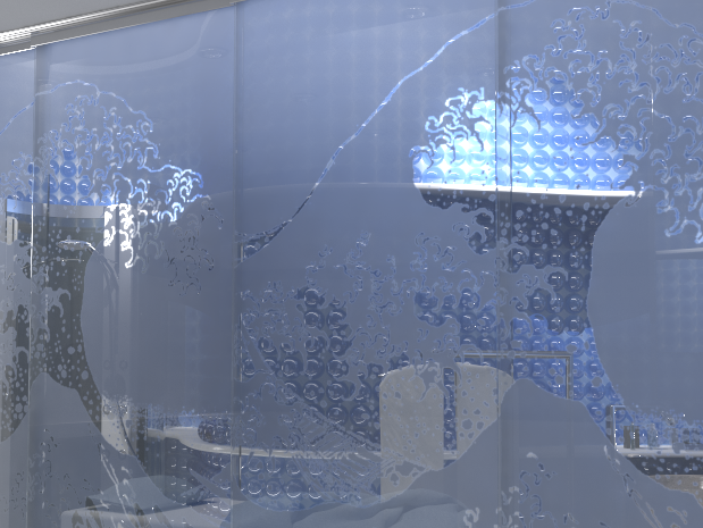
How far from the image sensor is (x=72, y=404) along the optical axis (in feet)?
13.7

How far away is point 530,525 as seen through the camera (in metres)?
3.27

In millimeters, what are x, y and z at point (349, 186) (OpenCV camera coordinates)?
(-10, -280, 3688)

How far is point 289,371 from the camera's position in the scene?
12.2ft

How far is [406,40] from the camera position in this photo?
3.64 meters

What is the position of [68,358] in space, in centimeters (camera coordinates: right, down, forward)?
(-121, 40, 422)

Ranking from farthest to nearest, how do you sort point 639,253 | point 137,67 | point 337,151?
point 137,67, point 337,151, point 639,253

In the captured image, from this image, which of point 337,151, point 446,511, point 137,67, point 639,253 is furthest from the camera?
point 137,67

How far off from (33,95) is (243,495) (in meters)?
2.05

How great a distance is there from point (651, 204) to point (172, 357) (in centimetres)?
190

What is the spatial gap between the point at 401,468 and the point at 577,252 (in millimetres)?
948

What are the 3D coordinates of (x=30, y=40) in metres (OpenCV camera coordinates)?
(-1.45, -1.01, 4.50)

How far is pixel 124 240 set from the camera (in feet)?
13.6

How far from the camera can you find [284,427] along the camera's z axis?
3.71 metres

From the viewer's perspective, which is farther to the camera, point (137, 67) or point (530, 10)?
point (137, 67)

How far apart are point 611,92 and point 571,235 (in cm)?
47

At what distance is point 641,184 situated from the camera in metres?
3.22

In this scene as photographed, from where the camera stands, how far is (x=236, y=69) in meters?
3.95

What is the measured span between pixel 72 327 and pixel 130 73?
1104 millimetres

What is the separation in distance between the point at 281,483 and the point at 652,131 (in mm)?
1768

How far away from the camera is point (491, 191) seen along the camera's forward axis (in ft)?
11.3

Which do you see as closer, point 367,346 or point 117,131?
point 367,346
